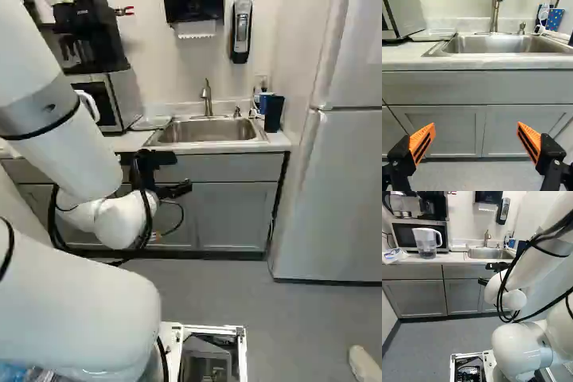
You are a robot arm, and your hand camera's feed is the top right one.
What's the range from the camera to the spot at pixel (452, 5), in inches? 29.4 in, roughly.
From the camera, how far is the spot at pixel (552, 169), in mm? It's roughly 95 mm from the lens.
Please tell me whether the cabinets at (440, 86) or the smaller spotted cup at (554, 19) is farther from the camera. I think the smaller spotted cup.
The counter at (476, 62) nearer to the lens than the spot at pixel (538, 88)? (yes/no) Yes
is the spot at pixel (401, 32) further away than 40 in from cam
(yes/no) No
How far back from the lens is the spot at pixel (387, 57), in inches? 14.7 in from the camera.
